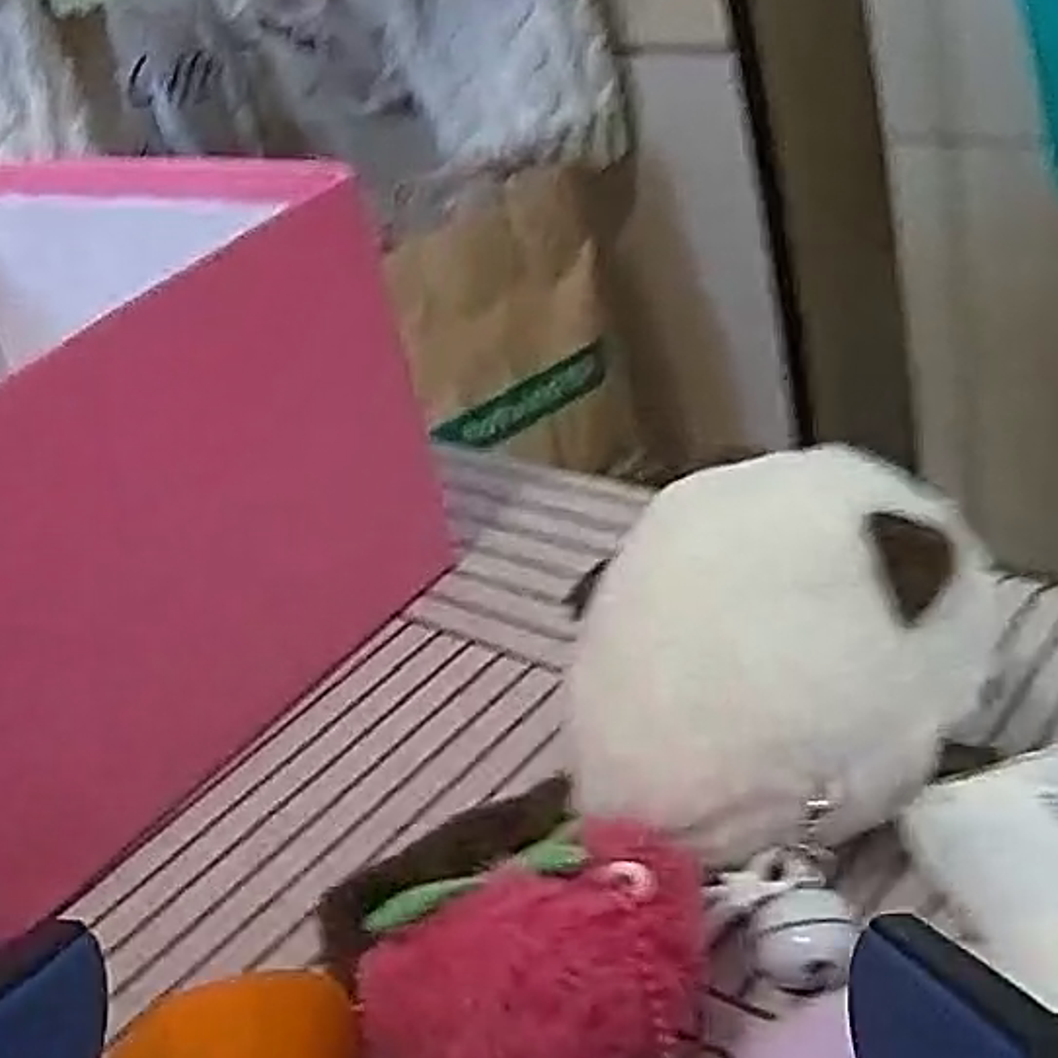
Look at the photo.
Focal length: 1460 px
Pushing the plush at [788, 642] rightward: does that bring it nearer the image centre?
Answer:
No.
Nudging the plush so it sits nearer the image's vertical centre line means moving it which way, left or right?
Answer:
Left.
